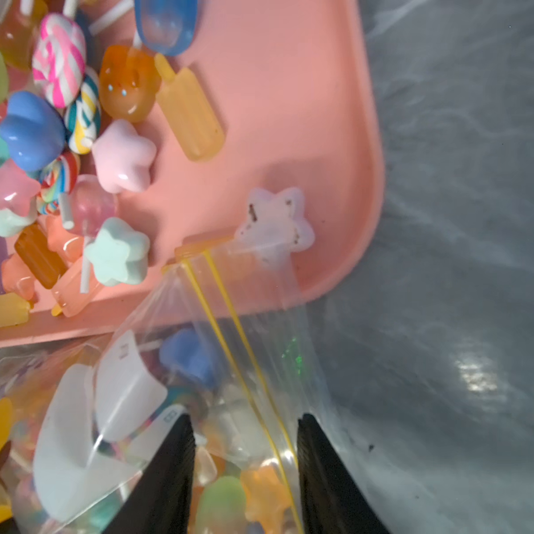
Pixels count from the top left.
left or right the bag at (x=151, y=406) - left
